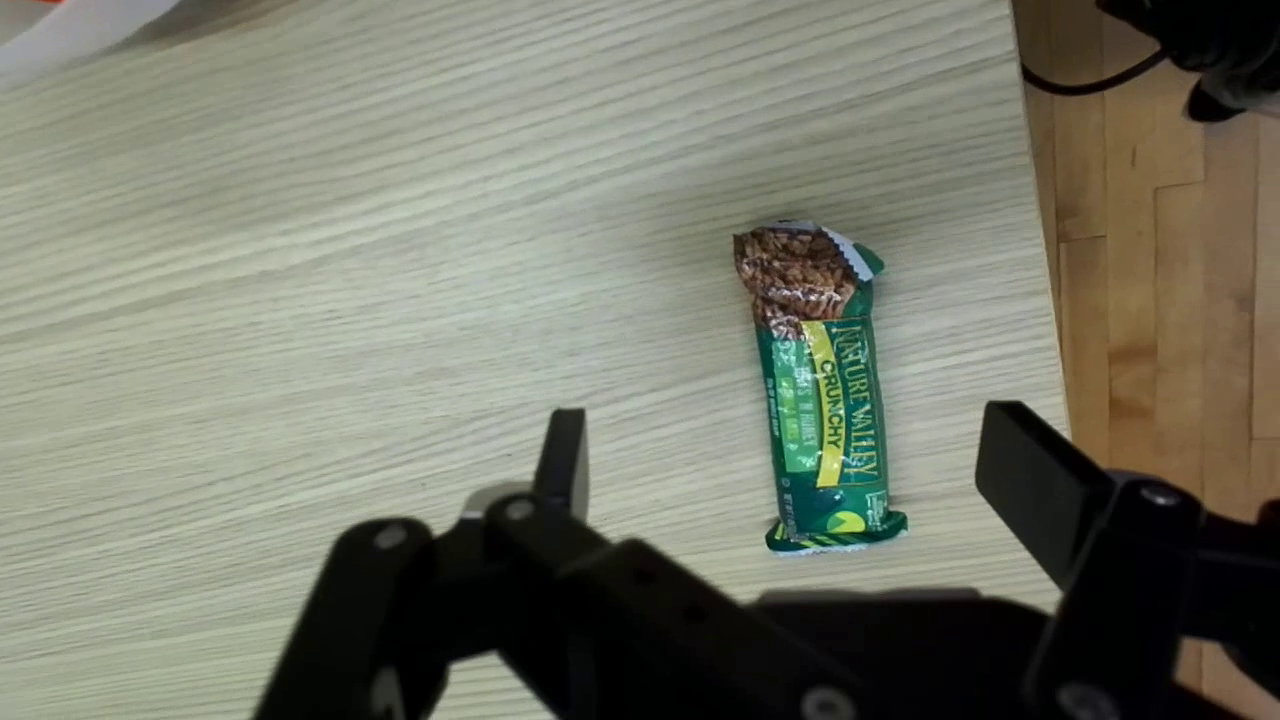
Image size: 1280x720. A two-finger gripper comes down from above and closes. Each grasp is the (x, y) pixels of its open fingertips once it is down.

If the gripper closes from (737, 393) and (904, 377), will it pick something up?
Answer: Yes

